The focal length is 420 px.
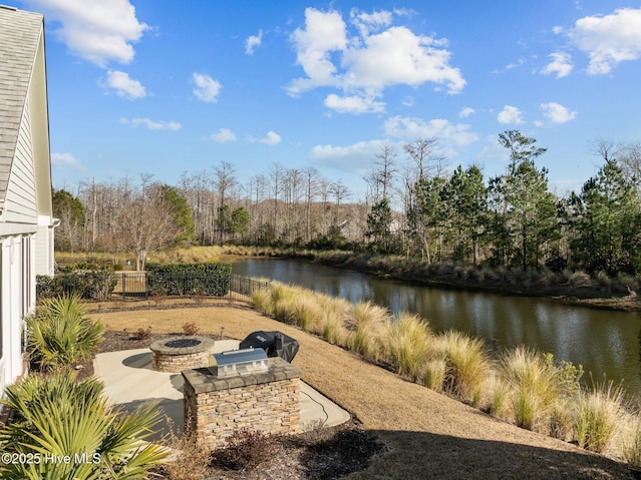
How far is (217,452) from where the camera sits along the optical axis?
471 centimetres

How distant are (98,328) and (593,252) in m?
24.5

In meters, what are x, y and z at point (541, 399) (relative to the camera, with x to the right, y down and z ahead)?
(3.49, 2.52, 6.66)

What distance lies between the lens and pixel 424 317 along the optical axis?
16964 millimetres

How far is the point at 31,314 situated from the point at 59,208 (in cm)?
2952

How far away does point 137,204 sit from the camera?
29125mm

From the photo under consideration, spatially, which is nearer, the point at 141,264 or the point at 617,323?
the point at 617,323

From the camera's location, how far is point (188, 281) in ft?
52.3

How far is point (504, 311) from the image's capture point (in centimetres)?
1838

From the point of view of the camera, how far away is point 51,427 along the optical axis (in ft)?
10.7

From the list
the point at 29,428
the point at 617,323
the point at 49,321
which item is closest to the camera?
the point at 29,428

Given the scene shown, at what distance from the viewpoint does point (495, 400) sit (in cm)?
671

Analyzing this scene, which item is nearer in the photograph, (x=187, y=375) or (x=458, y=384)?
(x=187, y=375)

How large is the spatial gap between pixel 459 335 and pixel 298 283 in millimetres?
17242

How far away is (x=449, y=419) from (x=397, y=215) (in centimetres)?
4161

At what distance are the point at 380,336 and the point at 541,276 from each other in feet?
56.7

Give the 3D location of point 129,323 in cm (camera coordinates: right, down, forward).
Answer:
(-529, 231, 1169)

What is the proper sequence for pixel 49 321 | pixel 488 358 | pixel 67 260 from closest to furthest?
pixel 49 321, pixel 488 358, pixel 67 260

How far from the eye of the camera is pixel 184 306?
563 inches

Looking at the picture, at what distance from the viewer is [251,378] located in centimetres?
509

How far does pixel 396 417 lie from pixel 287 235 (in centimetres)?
4564

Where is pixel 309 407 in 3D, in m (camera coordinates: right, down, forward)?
(-0.17, 2.54, 6.38)

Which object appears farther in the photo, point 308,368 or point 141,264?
point 141,264
